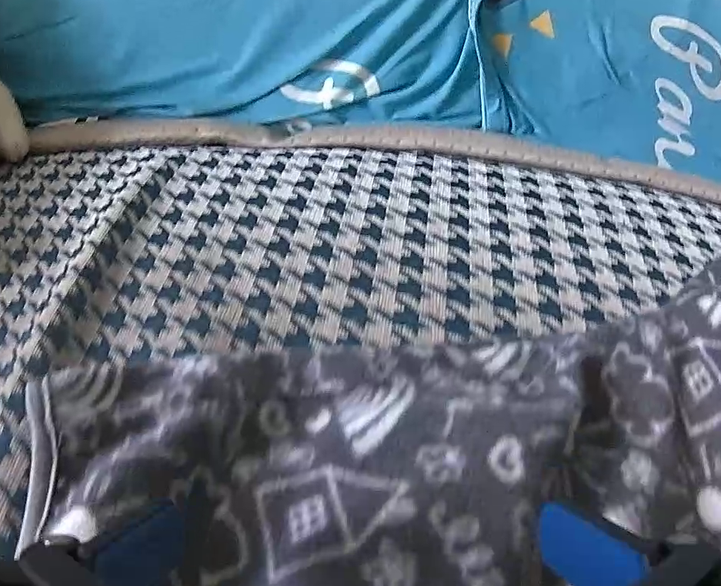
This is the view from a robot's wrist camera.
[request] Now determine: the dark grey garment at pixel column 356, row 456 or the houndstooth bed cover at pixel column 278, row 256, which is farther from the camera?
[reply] the houndstooth bed cover
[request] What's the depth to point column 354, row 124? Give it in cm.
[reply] ~41.0 centimeters
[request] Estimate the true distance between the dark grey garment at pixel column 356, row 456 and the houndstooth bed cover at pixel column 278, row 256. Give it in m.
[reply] ~0.147 meters
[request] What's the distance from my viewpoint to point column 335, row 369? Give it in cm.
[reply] ~21.8 centimeters
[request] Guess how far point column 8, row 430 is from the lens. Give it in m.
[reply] ~0.207 meters
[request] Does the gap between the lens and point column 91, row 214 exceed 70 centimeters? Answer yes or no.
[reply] no
